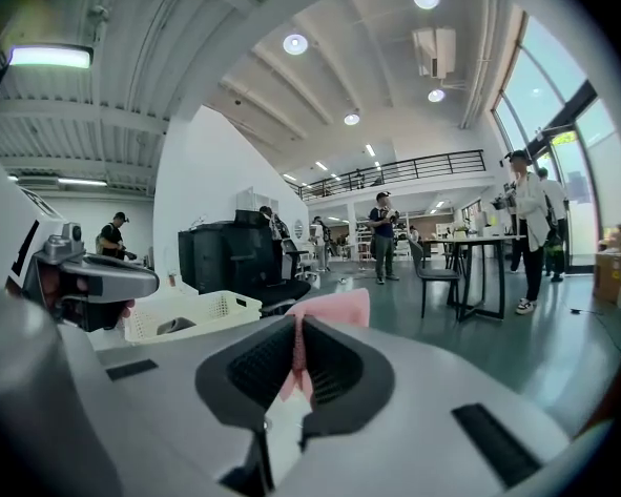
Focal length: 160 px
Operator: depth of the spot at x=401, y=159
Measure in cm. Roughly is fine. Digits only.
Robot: 478
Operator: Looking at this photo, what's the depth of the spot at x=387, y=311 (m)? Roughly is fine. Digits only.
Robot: 1.61
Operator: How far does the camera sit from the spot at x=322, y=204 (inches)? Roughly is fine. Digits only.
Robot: 252
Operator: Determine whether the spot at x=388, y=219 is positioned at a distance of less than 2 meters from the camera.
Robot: No.
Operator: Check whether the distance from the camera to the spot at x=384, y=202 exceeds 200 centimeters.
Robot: Yes.
